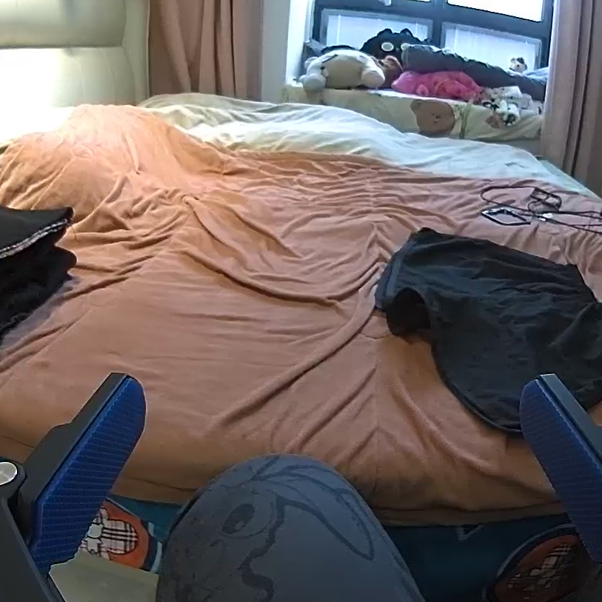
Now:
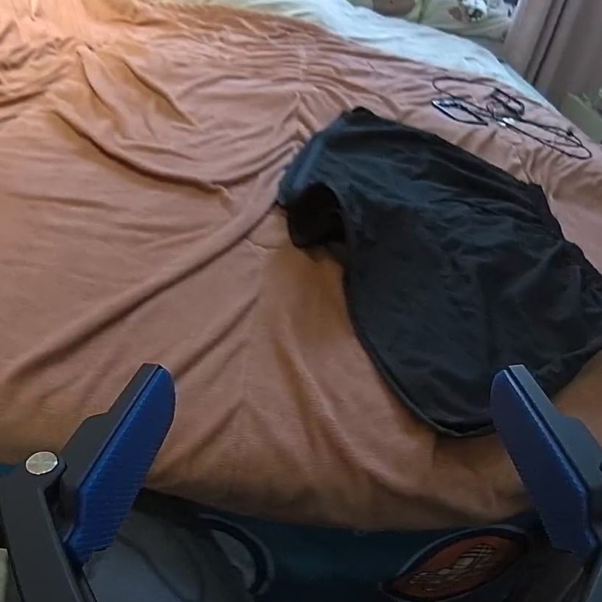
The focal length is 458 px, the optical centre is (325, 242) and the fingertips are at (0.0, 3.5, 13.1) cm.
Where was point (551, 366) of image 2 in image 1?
[587, 387]
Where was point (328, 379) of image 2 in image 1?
[430, 411]
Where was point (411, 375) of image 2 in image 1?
[485, 403]
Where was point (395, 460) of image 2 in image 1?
[480, 452]
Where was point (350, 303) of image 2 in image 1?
[439, 365]
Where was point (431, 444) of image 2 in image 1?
[503, 440]
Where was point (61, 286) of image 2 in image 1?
[239, 371]
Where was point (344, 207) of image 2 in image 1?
[426, 302]
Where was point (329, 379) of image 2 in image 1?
[431, 411]
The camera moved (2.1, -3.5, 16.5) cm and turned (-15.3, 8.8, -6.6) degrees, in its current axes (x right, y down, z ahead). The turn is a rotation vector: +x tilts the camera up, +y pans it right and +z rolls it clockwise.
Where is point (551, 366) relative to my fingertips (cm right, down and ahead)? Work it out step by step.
Match in image 1: (587, 387)
Lens distortion: too large to triangulate
Depth by eye ≈ 31.8 cm
Right of the camera ≈ 17.7 cm
Down from the camera ≈ 9.7 cm
Offset = (right, down, depth) - fingertips = (17.7, 9.7, 31.8) - (0.0, 3.5, 13.1) = (17.7, 6.2, 18.7) cm
Would the fingertips close on that exact spot? no
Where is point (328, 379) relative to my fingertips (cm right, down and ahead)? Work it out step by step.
Match in image 1: (430, 411)
Lens distortion: too large to triangulate
Depth by eye ≈ 28.8 cm
Right of the camera ≈ 0.2 cm
Down from the camera ≈ 8.9 cm
Offset = (right, down, depth) - fingertips = (0.2, 8.9, 28.8) - (0.0, 3.5, 13.1) = (0.2, 5.4, 15.7) cm
Would the fingertips close on that exact spot? no
